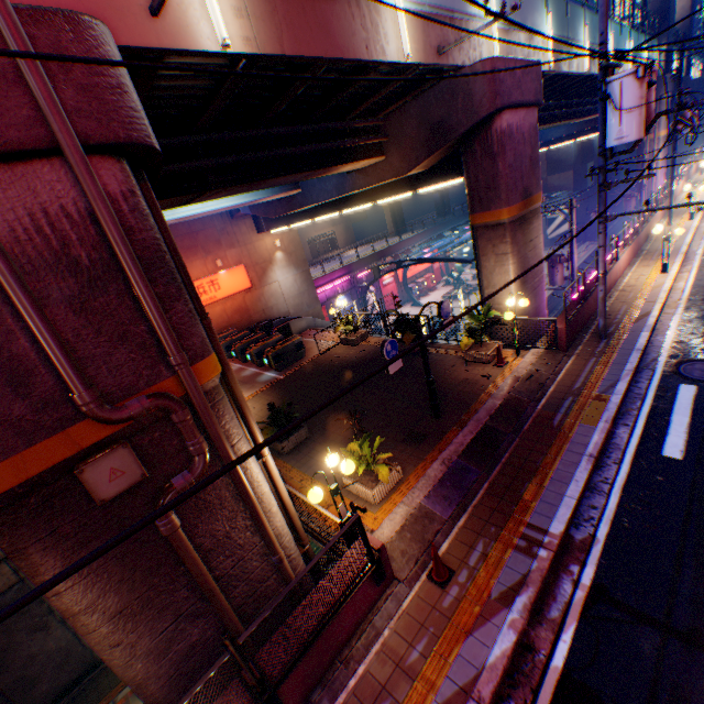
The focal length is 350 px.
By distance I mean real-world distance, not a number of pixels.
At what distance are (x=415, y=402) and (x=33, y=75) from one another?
1070 cm

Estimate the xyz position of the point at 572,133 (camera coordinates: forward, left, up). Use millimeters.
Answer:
(34188, -21421, 21207)

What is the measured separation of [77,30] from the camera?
152 inches

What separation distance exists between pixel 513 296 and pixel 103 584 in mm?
12382

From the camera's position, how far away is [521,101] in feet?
37.3

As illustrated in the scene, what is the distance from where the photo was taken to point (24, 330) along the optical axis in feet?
12.7

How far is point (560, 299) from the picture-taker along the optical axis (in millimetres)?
34969

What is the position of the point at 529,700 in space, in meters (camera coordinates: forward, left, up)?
(4.91, -2.48, -4.85)

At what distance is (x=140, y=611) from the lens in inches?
198

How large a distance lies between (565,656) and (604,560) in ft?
6.07

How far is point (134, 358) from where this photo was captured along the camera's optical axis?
4617 mm

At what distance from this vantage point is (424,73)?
1063 centimetres

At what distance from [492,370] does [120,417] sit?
11.0m

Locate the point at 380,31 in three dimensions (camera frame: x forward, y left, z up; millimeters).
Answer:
(7988, -637, 7277)

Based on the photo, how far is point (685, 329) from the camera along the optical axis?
1203cm

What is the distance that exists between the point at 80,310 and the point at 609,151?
13.1m

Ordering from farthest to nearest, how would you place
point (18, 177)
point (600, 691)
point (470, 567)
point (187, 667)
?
point (470, 567), point (187, 667), point (600, 691), point (18, 177)

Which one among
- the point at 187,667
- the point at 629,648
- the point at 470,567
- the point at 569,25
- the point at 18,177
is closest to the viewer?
the point at 18,177

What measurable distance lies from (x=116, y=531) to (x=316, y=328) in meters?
17.9

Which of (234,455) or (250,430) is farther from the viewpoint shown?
(250,430)

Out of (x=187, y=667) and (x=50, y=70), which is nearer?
(x=50, y=70)

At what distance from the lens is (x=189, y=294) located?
5496mm
